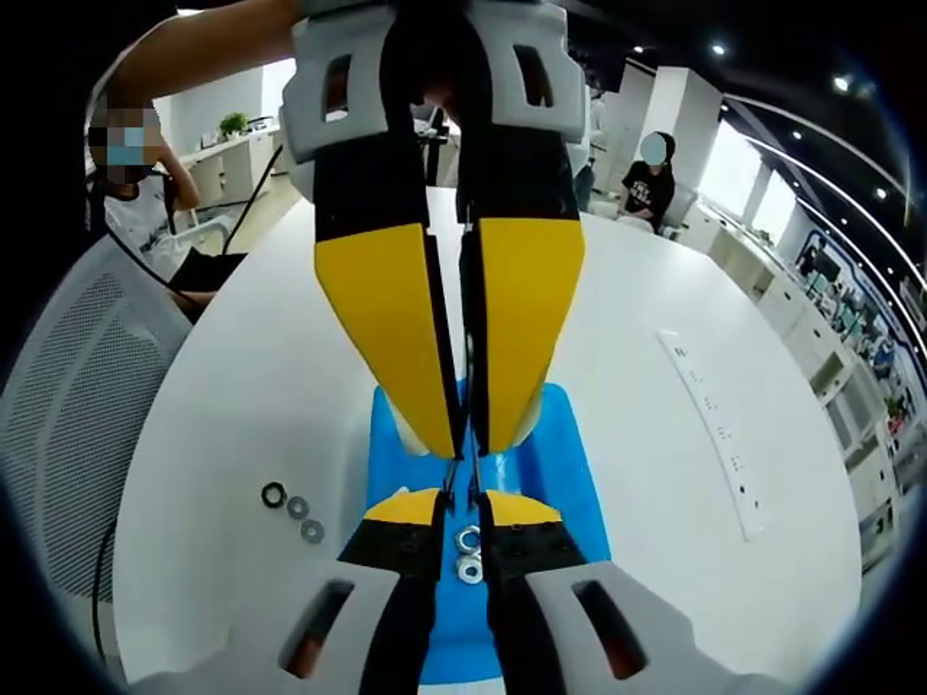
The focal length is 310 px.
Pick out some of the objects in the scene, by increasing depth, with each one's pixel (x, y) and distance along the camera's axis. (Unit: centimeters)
grey metal washer: [312, 529]; 15.2 cm
silver metal nut: [470, 568]; 15.2 cm
grey metal washer: [297, 507]; 15.9 cm
silver metal nut: [472, 532]; 16.8 cm
blue plastic tray: [551, 466]; 18.9 cm
grey mesh chair: [684, 197]; 157.9 cm
white cabinet: [245, 164]; 197.7 cm
white cabinet: [698, 230]; 207.7 cm

